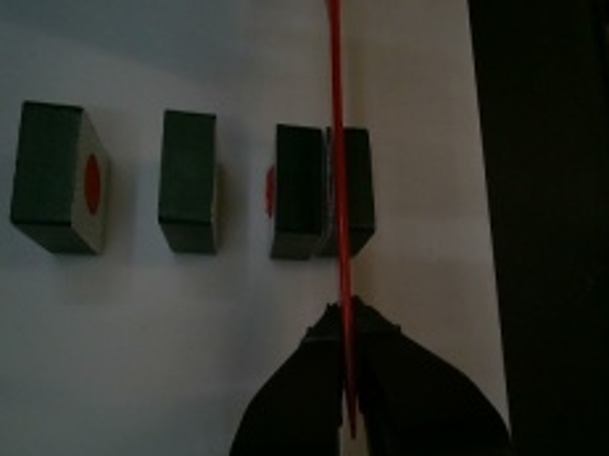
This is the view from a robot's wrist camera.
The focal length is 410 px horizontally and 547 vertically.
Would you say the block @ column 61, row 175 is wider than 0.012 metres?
yes
